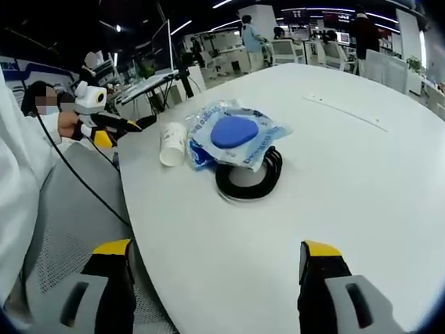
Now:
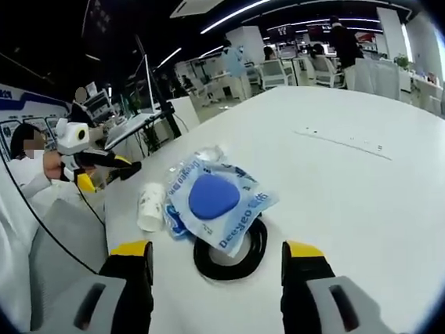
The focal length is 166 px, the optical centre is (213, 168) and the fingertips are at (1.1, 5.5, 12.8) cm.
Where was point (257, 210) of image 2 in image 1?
[275, 136]
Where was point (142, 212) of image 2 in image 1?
[165, 146]
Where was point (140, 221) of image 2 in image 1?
[163, 154]
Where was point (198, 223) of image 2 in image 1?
[221, 152]
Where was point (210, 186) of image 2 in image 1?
[231, 124]
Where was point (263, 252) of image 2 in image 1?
[277, 179]
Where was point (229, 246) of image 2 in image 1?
[253, 161]
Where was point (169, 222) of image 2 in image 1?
[191, 154]
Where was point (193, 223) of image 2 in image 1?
[216, 151]
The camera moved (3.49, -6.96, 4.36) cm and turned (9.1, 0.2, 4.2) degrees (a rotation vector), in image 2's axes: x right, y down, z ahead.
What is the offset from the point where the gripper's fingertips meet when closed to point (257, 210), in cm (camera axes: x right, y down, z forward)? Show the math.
In image 1: (275, 136)
Lens distortion: too large to triangulate
Depth ~ 19.6 cm
Right of the camera ~ 5.5 cm
Down from the camera ~ 5.1 cm
From the fingertips = (right, down, depth) - fingertips = (5.5, 5.1, 19.6) - (1.1, 5.5, 12.8) = (4.4, -0.4, 6.8) cm
If I closed now, would that point be between the fingertips? no
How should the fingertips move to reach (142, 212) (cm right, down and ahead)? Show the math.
In image 1: (165, 146)
Lens distortion: too large to triangulate
Depth ~ 27.7 cm
Right of the camera ~ -13.1 cm
Down from the camera ~ 8.1 cm
From the fingertips = (right, down, depth) - fingertips = (-13.1, 8.1, 27.7) - (1.1, 5.5, 12.8) = (-14.2, 2.6, 14.9) cm
If I closed now, would that point be between the fingertips? no
